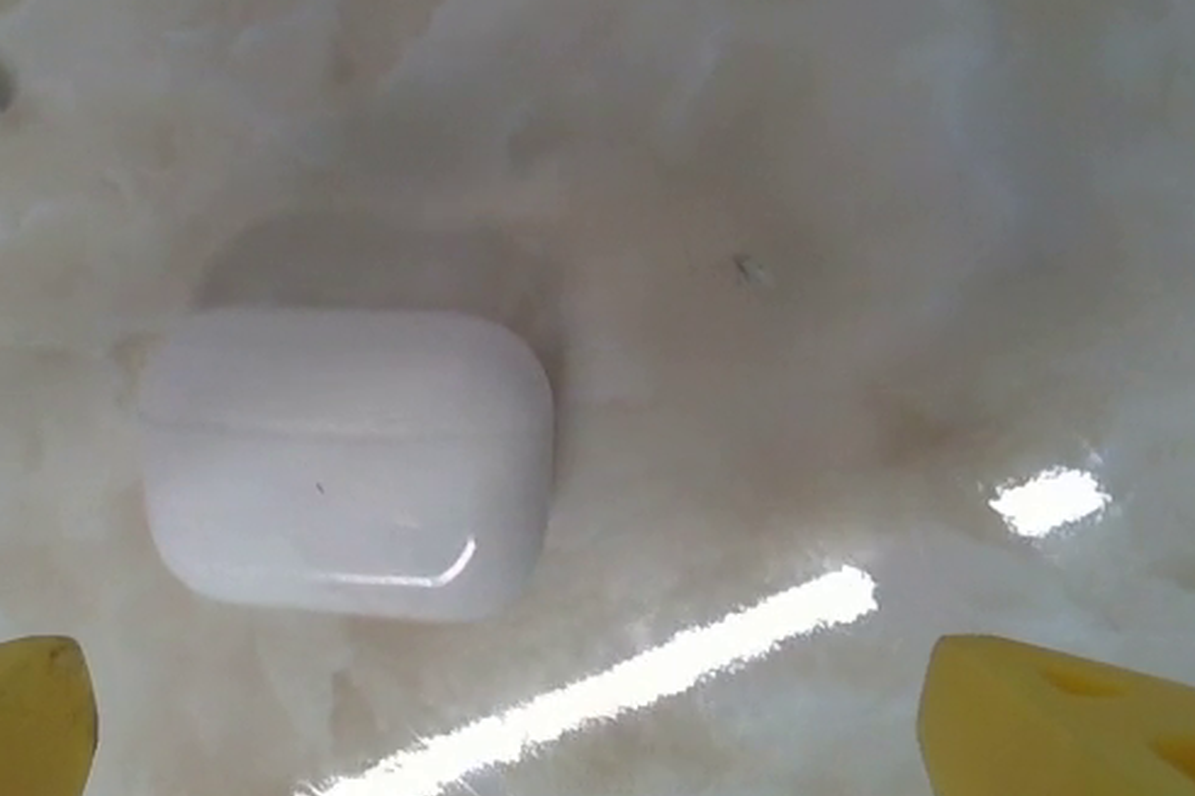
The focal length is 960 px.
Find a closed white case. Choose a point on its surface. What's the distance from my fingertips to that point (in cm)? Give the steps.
Where the fingertips would meet: at (508, 683), depth ≈ 9.3 cm
Closed white case: at (346, 458), depth ≈ 13.6 cm
Forward = object depth − fingertip depth = 13.6 − 9.3 = 4.3 cm
Right of the fingertips ≈ -2.3 cm
Down from the fingertips ≈ -1.6 cm
Straight-line distance = √(forward² + right² + down²) = √(4.3² + (-2.3)² + (-1.6)²) = 5.1 cm
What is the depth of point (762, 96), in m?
0.133
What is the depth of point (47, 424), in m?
0.157
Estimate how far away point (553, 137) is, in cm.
13.8
